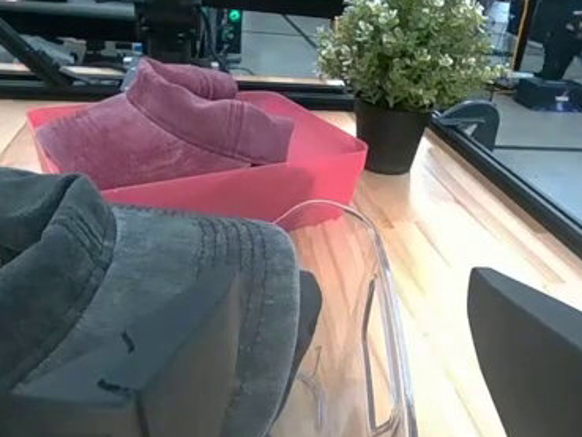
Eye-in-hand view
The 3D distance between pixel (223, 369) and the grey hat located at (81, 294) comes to 11.3 cm.
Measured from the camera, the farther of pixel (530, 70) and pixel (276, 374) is pixel (530, 70).
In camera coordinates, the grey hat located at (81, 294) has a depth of 18.5 cm.
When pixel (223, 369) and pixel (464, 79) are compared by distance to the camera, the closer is pixel (223, 369).
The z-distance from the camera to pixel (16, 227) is 20.1 cm.
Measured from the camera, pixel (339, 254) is 42.0 cm away.
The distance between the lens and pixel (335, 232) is 45.3 cm.
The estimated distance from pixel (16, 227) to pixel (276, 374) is 11.5 cm.
